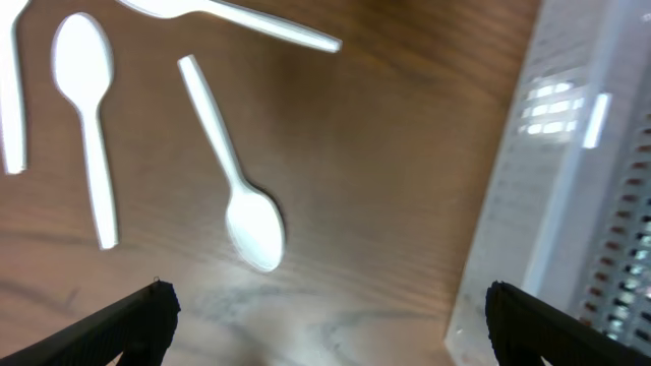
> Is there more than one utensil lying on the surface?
Yes, there is.
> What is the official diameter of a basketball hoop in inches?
18 inches
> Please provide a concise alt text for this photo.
White utensils lie on a brown wood-grain surface beside a translucent container, with two gripper fingertips in the foreground.
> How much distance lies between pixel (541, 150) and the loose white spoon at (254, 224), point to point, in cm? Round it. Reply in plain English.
About 21 cm, straight-line.
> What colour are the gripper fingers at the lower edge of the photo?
The gripper fingers are black.
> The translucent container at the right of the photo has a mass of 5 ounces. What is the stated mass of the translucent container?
5 ounces
